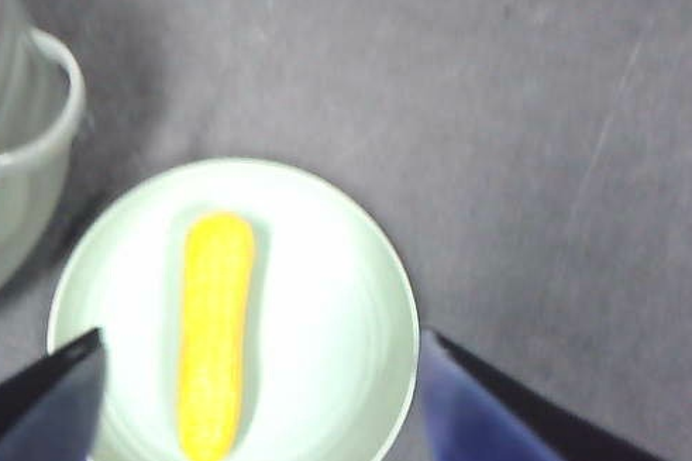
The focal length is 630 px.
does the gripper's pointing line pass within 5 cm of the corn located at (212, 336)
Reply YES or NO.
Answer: NO.
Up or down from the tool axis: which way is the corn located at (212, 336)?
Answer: You'd move down.
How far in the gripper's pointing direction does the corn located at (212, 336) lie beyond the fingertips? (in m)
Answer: Around 0.168 m to go.
